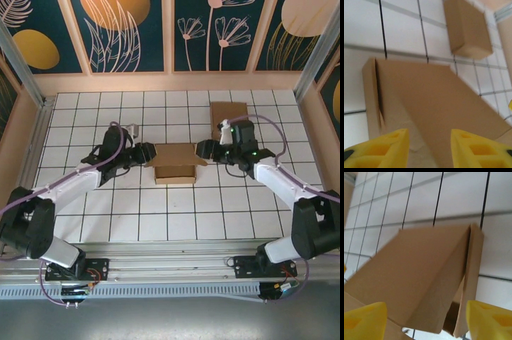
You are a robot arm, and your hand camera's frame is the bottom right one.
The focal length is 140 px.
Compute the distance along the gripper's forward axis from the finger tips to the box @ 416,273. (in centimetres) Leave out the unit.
6.8
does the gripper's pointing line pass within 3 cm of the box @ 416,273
Yes
